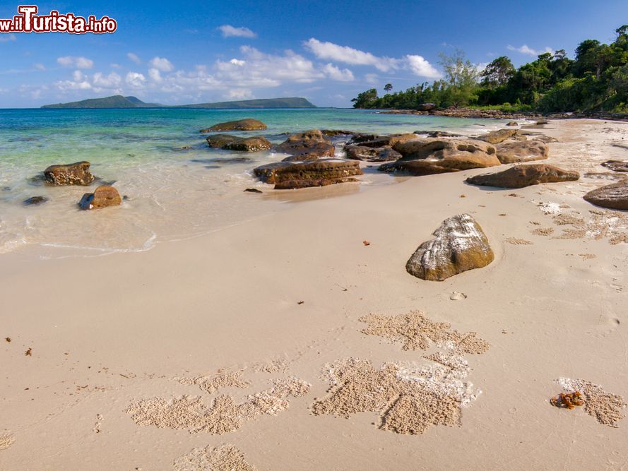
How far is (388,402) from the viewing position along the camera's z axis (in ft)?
7.70

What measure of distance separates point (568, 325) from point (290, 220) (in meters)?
3.94

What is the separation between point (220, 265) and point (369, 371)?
97.1 inches

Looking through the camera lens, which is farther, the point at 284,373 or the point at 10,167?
the point at 10,167

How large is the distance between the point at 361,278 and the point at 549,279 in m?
1.84

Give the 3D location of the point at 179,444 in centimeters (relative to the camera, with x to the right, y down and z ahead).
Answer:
(-72, 112, 211)

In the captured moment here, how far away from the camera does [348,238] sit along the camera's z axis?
201 inches

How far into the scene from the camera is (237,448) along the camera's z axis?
6.80 feet

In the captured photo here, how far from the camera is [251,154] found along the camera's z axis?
14776 millimetres

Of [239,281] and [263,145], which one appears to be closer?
[239,281]

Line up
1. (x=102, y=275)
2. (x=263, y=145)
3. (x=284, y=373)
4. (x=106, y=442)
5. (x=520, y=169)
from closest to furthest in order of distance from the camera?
1. (x=106, y=442)
2. (x=284, y=373)
3. (x=102, y=275)
4. (x=520, y=169)
5. (x=263, y=145)

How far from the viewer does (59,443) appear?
218 centimetres

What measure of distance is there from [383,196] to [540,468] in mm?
5840

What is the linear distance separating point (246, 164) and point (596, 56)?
1944 inches

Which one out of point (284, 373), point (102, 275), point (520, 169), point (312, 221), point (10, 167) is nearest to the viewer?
point (284, 373)

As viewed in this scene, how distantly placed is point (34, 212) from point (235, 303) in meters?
5.60

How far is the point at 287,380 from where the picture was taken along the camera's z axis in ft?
8.58

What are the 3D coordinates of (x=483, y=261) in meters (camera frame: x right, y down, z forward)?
(1.81, 0.28, 4.11)

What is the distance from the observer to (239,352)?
9.70 feet

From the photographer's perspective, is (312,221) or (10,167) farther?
(10,167)

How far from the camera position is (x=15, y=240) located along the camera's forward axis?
18.8ft

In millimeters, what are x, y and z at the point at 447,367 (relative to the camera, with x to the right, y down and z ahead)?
(916, 906, 2645)

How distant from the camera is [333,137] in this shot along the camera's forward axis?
21867mm
